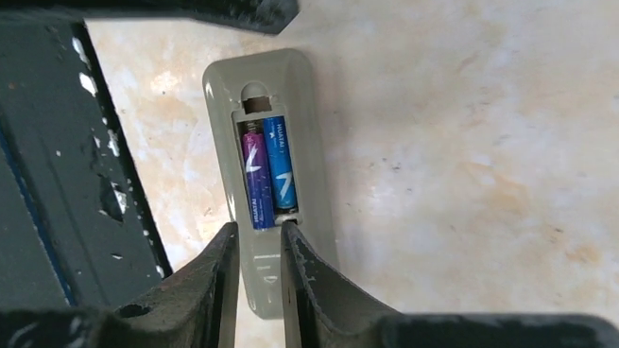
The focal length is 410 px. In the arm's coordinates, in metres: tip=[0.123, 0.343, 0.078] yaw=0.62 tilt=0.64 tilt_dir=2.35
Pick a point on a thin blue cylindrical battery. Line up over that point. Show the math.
Thin blue cylindrical battery: pixel (275, 132)
Where the gripper would land: (271, 200)
Error right in the image ≈ 0.001 m
Error up in the image ≈ 0.030 m
Image right, in the arm's axes = (cos(yaw), sin(yaw)) = (cos(0.62), sin(0.62)) = (0.814, 0.581)
Image up, in the arm's axes = (-sin(yaw), cos(yaw)) = (-0.581, 0.814)
Move = error right × image right + error up × image up = 0.001 × (0.814, 0.581) + 0.030 × (-0.581, 0.814) = (-0.017, 0.025) m
Target = tip + move = (0.123, 0.343) + (-0.017, 0.025) = (0.106, 0.368) m
Distance to move = √((-0.017)² + 0.025²) = 0.030 m
Lined up to begin with (within 0.02 m)? 0.030 ≥ 0.02, so no
